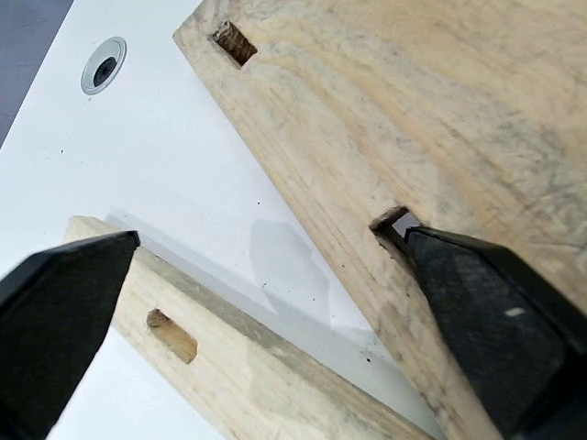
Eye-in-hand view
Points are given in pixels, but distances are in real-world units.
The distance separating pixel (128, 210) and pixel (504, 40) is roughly 20 cm.
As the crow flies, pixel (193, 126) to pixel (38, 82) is 28 cm.
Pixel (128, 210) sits 18 cm from the camera.
